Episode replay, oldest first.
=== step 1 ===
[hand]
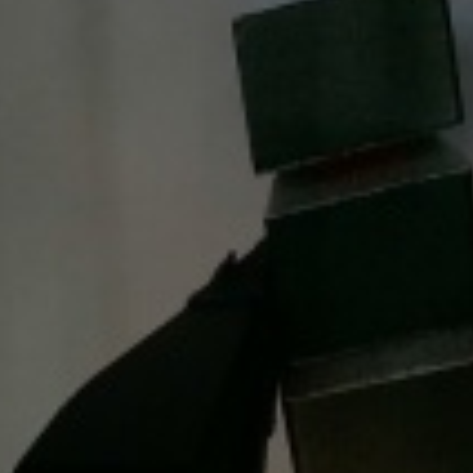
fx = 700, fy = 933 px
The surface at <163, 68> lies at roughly 20 cm from the camera.
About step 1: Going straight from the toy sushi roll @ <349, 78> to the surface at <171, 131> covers 9 cm.
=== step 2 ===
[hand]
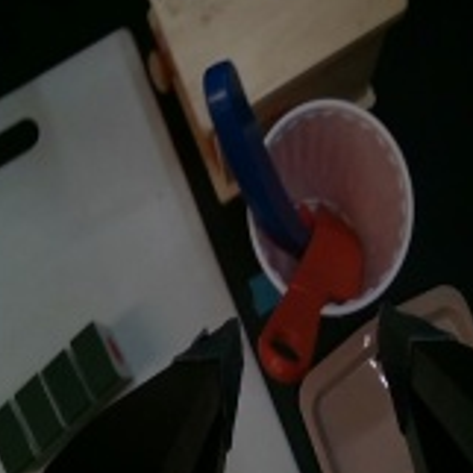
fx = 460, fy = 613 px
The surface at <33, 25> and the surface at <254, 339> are 27 cm apart.
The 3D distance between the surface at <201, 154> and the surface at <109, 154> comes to 7 cm.
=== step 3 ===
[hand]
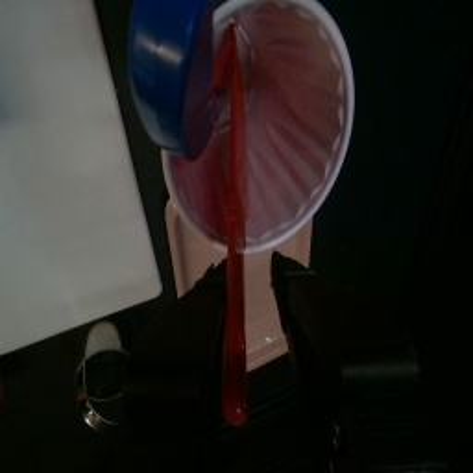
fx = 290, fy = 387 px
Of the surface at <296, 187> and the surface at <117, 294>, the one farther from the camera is the surface at <117, 294>.
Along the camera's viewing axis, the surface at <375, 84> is 29 cm out.
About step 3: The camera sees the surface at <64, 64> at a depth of 20 cm.
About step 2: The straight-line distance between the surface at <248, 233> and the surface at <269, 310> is 5 cm.
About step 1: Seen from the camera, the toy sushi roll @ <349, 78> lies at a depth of 11 cm.
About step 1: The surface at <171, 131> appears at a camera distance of 20 cm.
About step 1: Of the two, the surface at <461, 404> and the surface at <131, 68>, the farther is the surface at <131, 68>.
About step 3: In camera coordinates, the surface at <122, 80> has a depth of 22 cm.
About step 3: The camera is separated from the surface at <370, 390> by 7 cm.
